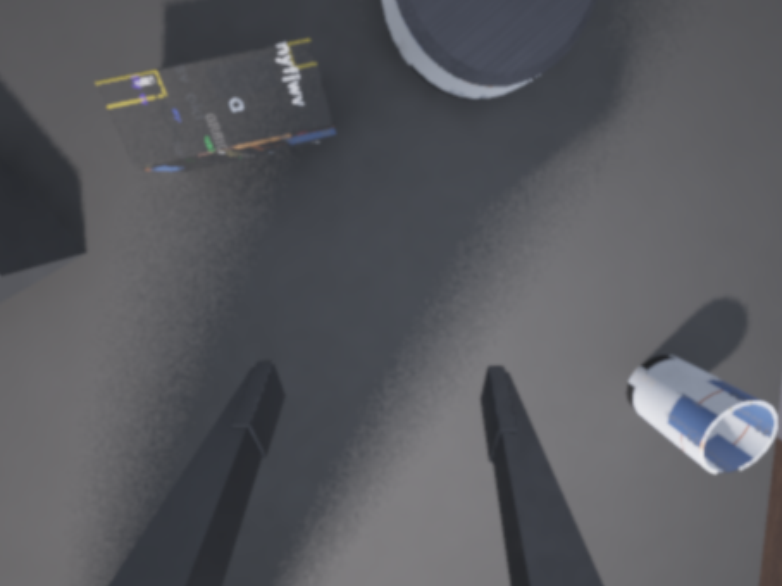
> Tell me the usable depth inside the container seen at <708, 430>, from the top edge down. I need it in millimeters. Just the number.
51
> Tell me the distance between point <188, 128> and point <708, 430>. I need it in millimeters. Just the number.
273
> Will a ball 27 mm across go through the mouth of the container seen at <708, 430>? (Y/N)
Y
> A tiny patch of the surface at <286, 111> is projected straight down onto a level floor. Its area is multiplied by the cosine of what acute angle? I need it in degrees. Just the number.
0
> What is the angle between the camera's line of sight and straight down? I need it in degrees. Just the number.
17
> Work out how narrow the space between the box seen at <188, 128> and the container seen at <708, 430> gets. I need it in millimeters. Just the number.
233
